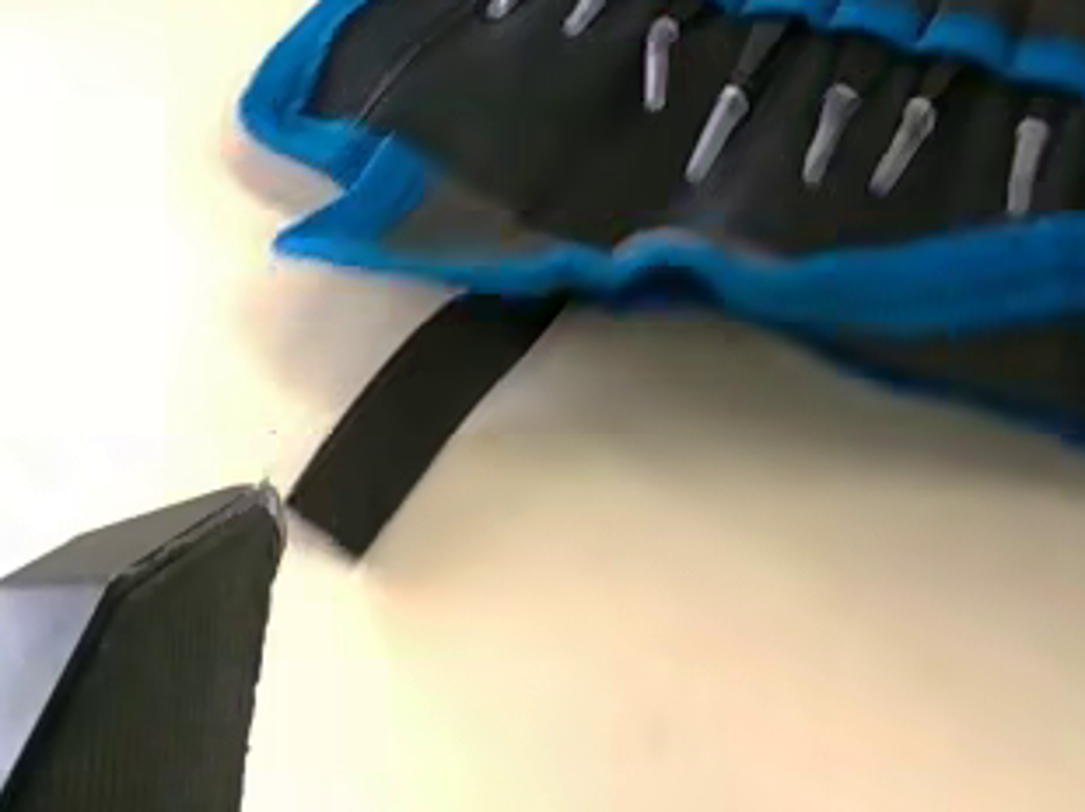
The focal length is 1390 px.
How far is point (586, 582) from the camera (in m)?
0.196
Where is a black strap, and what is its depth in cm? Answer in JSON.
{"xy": [428, 386], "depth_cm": 21.4}
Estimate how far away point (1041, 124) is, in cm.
25.8
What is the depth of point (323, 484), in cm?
20.1
